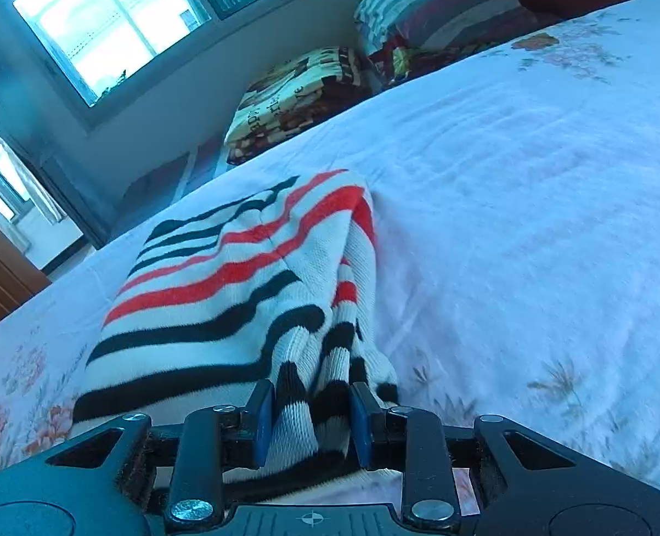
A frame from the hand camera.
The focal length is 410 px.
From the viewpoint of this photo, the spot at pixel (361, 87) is 1.22 m away.
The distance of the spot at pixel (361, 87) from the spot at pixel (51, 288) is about 1.05 m.
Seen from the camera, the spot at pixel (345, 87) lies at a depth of 1.20 m.
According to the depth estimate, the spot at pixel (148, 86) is 1.74 m from the camera.
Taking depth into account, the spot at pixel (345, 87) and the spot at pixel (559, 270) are 1.15 m apart.
